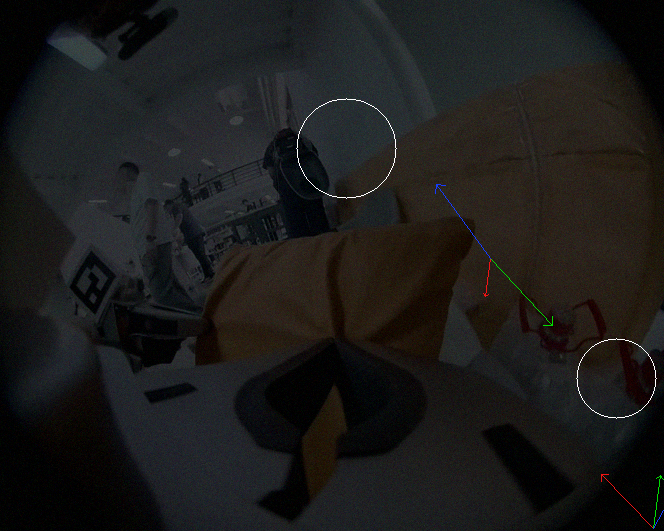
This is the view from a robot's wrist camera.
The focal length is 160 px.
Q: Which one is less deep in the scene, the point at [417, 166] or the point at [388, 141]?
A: The point at [417, 166].
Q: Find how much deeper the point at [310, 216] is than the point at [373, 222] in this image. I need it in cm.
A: 50.5 cm.
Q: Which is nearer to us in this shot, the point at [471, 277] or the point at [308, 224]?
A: The point at [471, 277].
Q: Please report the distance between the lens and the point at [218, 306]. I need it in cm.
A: 16.5 cm.
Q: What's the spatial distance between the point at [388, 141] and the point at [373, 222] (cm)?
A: 46.4 cm.
